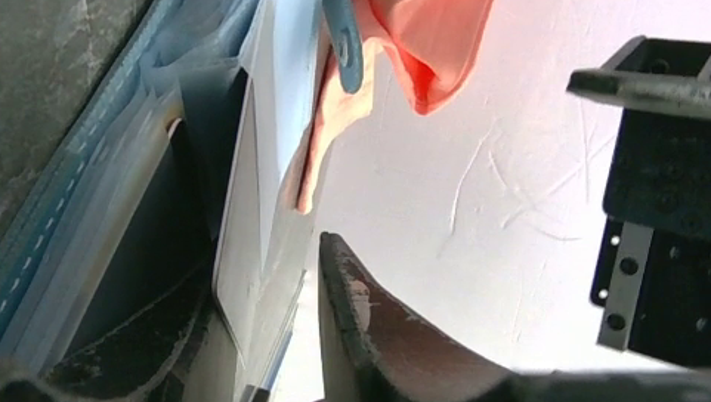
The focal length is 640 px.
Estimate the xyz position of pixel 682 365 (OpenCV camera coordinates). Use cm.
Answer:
(11.1, 5.6, 23.5)

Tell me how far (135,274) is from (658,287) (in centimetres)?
19.5

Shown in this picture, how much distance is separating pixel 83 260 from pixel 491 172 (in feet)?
1.935

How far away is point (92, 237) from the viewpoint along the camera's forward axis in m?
0.082

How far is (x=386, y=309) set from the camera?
100 millimetres

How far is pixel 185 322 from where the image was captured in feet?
0.302

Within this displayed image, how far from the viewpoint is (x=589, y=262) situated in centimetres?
66.5

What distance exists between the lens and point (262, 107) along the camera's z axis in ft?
0.405

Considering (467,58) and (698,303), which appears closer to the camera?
(698,303)

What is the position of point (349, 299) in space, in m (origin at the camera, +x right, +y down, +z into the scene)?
(-0.001, 0.016, 0.105)

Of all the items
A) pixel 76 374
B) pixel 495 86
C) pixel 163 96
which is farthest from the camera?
pixel 495 86

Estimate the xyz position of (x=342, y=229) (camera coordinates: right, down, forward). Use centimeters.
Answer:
(-1.6, 3.0, 67.7)

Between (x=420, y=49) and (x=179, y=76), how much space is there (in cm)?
28.6

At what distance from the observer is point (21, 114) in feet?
0.232

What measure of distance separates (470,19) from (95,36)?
300 millimetres

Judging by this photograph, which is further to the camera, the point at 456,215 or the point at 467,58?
the point at 456,215

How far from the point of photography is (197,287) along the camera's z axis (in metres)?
0.108

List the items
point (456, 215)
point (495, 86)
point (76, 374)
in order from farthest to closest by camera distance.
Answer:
1. point (456, 215)
2. point (495, 86)
3. point (76, 374)

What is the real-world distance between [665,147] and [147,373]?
195 mm

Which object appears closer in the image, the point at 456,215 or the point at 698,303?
the point at 698,303

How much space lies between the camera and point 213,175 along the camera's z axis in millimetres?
118

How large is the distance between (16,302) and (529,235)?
624mm

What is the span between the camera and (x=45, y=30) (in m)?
0.071
